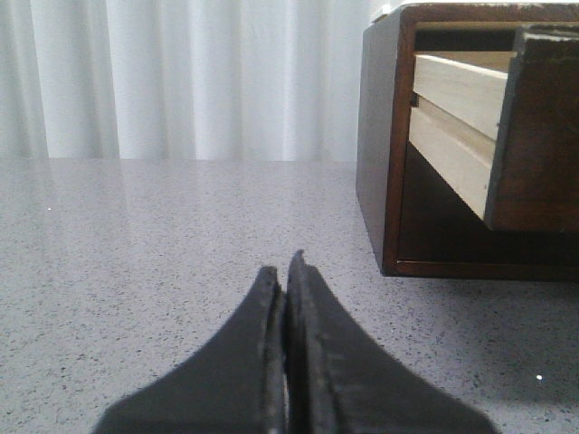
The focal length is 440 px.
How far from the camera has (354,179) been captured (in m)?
0.679

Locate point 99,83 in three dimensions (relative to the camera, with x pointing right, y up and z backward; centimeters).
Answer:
(-33.1, 19.6, -77.3)

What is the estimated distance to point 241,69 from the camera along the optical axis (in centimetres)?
74.9

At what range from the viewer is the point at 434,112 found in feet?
0.940

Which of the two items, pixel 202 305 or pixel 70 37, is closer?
pixel 202 305

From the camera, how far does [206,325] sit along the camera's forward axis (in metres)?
0.305

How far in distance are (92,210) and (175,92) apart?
0.303 metres

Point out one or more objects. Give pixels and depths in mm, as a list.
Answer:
- box (381, 145): 390 mm

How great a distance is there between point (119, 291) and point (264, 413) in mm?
326

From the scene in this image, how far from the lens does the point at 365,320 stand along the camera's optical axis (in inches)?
12.20

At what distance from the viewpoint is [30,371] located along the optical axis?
262mm

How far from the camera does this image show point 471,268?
36.4 cm

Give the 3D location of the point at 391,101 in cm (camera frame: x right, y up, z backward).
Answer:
(7.8, 7.4, -34.4)

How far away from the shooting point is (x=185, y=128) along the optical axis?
0.789 metres

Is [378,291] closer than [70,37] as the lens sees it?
Yes

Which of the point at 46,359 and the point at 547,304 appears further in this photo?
the point at 547,304

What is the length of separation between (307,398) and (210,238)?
1.272ft

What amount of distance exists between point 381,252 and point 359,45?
46.4 centimetres
